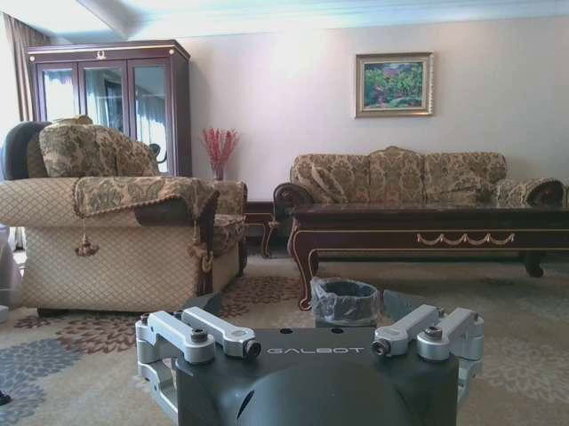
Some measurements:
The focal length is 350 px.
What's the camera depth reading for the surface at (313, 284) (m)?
1.18
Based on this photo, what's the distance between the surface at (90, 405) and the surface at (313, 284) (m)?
0.75
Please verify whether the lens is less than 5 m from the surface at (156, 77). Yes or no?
Yes
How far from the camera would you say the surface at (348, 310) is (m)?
1.12
